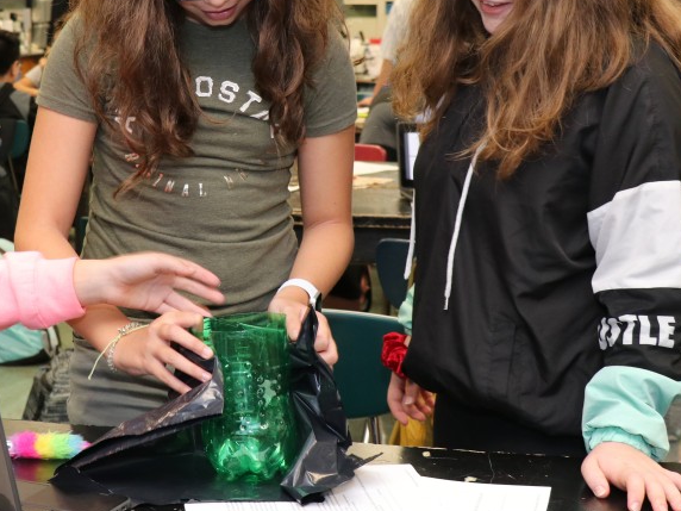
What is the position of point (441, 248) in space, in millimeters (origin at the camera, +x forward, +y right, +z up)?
(1508, 124, 10)

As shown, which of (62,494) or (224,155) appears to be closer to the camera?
(62,494)

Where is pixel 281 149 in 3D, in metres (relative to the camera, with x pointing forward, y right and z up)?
(1.63, -0.08, 0.14)

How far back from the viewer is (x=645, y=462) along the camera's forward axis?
50.7 inches

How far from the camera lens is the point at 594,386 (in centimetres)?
134

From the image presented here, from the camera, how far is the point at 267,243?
1.62m

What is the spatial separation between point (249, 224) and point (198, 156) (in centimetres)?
11

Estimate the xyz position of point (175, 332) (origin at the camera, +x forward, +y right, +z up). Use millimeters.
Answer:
(1284, -178, -84)

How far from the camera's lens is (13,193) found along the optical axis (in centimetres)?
499

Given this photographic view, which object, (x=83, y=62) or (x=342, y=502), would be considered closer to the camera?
(x=342, y=502)

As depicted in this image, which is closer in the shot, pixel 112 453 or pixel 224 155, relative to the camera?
pixel 112 453

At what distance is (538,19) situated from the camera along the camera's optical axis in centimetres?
141

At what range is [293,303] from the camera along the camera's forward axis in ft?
4.79

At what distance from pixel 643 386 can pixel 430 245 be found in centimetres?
34

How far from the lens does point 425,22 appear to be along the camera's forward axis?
161 cm

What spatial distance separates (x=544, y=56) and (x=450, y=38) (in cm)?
23

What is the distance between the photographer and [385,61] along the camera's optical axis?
4.92 meters

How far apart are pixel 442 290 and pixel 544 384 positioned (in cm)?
17

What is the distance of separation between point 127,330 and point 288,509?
35 cm

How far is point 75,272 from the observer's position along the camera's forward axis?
1.43 m

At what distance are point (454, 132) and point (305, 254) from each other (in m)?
0.27
